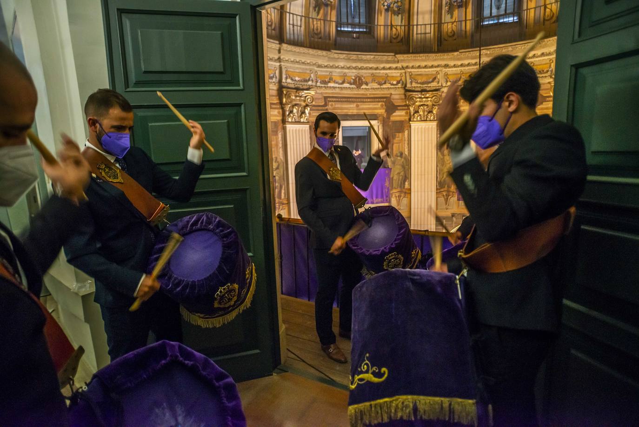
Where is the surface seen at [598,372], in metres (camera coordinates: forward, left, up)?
(1.53, -1.08, -0.62)

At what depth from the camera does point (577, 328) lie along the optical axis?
161 cm

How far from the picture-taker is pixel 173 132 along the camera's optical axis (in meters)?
2.29

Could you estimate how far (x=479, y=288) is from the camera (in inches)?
51.1

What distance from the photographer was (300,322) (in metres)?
3.77

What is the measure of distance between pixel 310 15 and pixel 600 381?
10.9 meters

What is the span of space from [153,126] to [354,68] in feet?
32.5

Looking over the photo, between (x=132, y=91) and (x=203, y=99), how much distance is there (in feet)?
1.25

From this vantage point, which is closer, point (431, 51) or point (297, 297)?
point (297, 297)

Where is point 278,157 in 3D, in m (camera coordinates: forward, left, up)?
(10.16, 1.06, 1.45)

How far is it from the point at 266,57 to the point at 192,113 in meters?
0.66

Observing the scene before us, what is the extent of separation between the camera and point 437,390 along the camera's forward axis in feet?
3.99

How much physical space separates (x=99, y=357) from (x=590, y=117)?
10.0 feet

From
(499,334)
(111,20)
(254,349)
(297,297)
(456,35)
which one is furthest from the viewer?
(456,35)

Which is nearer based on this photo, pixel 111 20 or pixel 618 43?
pixel 618 43

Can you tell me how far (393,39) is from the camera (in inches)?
459

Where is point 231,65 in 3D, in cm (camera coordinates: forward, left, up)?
(235, 52, 88)

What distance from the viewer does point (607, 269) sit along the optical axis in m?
1.46

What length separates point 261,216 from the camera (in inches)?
100

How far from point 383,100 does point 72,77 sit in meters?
10.3

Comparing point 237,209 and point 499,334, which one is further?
point 237,209

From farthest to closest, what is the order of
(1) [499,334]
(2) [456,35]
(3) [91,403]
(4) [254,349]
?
(2) [456,35] > (4) [254,349] > (1) [499,334] > (3) [91,403]

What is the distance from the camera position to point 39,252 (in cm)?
105
